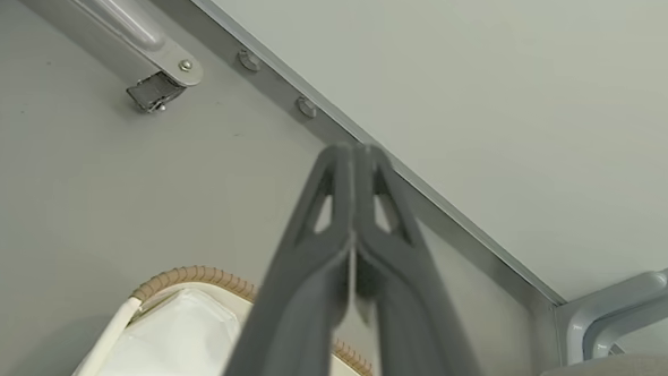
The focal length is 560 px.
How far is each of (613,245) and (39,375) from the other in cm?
77.7

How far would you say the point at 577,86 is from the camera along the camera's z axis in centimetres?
67.3

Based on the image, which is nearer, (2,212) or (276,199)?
(2,212)

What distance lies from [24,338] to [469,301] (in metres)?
0.658

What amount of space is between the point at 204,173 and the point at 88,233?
0.538 feet

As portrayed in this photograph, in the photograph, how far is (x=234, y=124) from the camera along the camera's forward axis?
0.744 metres

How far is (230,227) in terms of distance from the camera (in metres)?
0.666

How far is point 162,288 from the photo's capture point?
407 millimetres

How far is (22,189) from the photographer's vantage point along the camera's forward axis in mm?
523

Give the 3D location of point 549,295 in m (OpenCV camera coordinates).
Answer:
(0.376, 0.182, 0.968)

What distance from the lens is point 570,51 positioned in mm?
641

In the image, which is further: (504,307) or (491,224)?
(504,307)

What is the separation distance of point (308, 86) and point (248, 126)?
0.328 feet

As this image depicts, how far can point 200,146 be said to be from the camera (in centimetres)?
68.7

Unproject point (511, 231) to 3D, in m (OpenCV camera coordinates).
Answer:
(0.282, 0.066, 0.875)

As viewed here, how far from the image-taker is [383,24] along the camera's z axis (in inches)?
26.19

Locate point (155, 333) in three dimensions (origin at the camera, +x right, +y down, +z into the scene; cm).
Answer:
(-13.7, 11.2, 44.1)

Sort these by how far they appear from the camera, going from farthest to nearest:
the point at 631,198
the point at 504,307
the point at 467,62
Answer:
the point at 504,307 > the point at 631,198 > the point at 467,62

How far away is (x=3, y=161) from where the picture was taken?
0.523 meters

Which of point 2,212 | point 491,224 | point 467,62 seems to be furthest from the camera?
point 491,224

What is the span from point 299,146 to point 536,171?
0.341 metres

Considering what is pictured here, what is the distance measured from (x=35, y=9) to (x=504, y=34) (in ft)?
1.808
